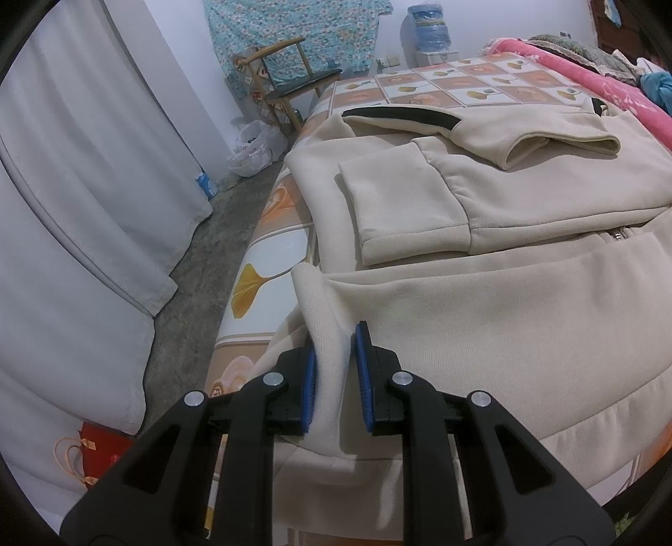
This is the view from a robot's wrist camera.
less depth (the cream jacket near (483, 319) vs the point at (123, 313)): cream jacket near (483, 319)
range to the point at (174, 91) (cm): 106.8
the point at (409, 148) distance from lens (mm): 189
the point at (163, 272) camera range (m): 0.997
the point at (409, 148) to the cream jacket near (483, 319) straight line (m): 0.148
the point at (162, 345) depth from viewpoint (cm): 86.3
